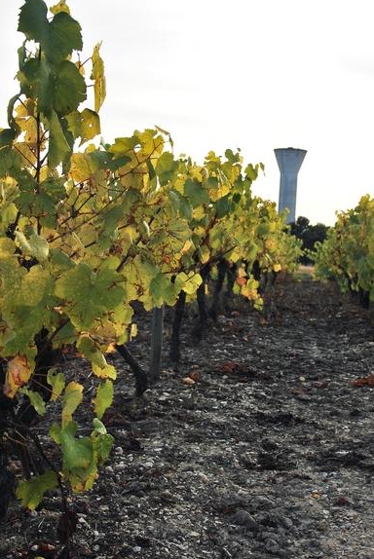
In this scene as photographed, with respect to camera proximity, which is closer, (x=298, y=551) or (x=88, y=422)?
(x=298, y=551)

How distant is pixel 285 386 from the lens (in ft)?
23.7

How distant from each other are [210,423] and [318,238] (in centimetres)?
3706

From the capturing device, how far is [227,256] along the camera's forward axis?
329 inches

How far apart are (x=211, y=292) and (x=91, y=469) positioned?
11792 mm

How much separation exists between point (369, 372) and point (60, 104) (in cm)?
633

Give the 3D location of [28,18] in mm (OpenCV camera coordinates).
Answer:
(-434, -714, 2097)

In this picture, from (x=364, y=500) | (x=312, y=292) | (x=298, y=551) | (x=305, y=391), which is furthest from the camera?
(x=312, y=292)

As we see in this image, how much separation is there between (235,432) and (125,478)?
4.51 feet

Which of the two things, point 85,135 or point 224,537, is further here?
point 224,537

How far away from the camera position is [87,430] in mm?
5125

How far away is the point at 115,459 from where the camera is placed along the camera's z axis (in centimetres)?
452

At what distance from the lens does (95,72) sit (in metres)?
2.50

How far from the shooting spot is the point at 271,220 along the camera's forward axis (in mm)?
12725

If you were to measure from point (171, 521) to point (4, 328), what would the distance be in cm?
168

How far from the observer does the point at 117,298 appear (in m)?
2.30

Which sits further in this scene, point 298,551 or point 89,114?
point 298,551

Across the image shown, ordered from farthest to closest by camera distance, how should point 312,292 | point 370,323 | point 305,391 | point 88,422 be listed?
point 312,292
point 370,323
point 305,391
point 88,422

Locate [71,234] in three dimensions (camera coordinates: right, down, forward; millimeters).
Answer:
(-433, -170, 2845)

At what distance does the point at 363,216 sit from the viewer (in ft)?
42.6

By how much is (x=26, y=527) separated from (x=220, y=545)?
0.90 metres

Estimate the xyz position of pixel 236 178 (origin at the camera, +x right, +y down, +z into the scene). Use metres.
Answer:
(0.50, -1.02, 7.64)

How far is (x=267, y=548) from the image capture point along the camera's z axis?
3.48m
